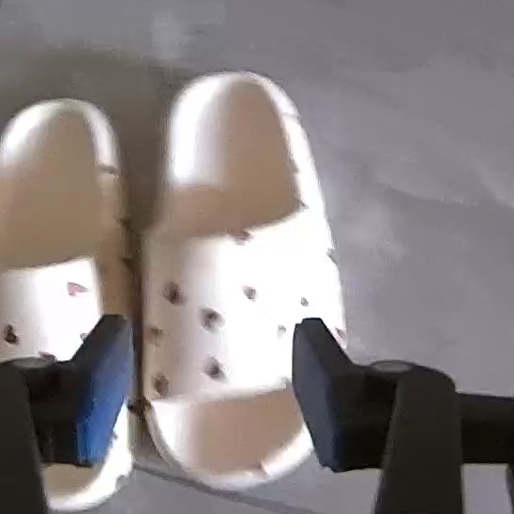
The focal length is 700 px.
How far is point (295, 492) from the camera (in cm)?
36.8
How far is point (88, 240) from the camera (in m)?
0.396
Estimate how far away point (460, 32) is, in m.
0.467
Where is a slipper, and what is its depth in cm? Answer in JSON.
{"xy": [238, 242], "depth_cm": 34.5}
